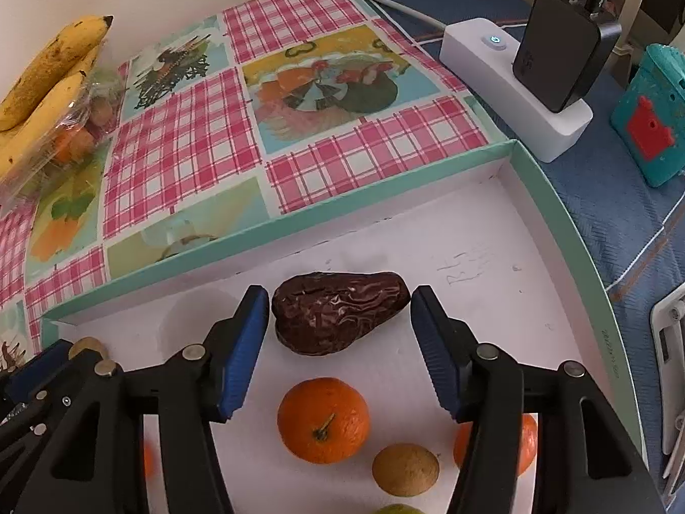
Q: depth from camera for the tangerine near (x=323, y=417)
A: 93 millimeters
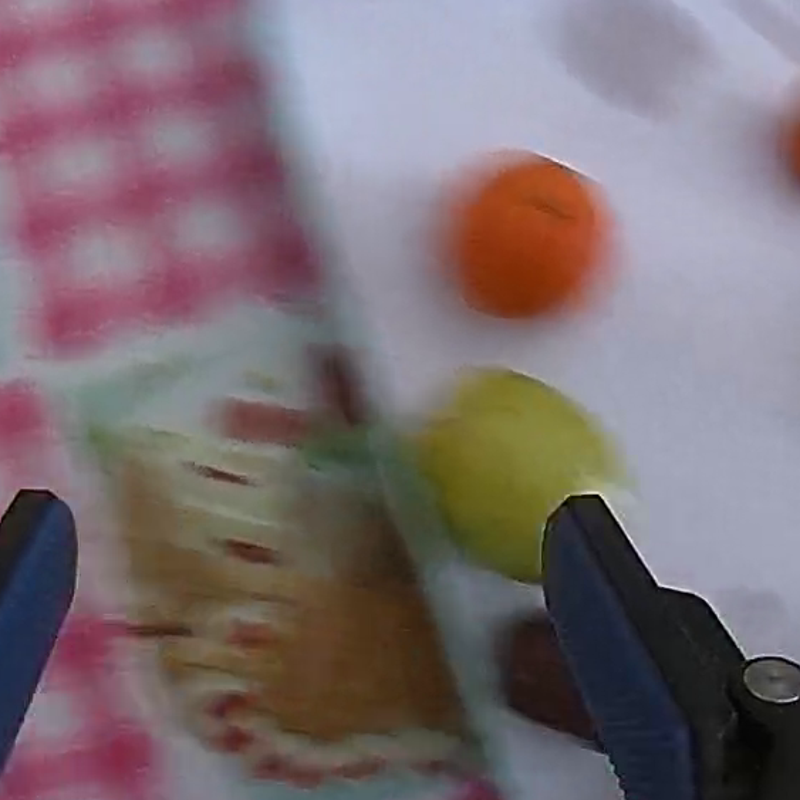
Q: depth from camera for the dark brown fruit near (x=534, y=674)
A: 165 millimeters
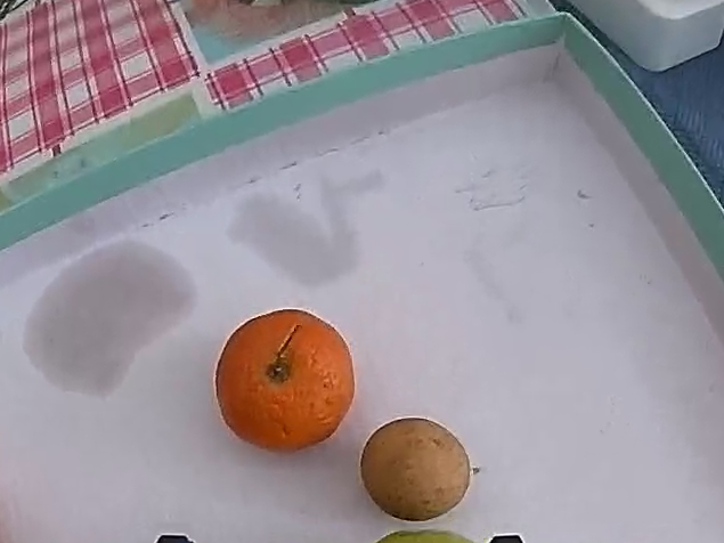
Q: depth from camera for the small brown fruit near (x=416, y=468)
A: 167 millimeters
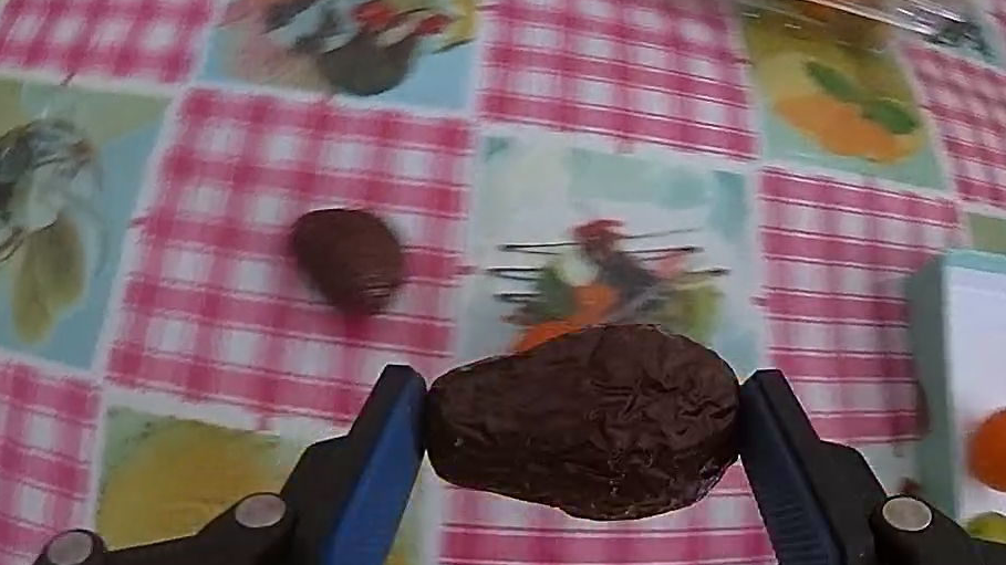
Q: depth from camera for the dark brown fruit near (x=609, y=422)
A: 106 millimeters
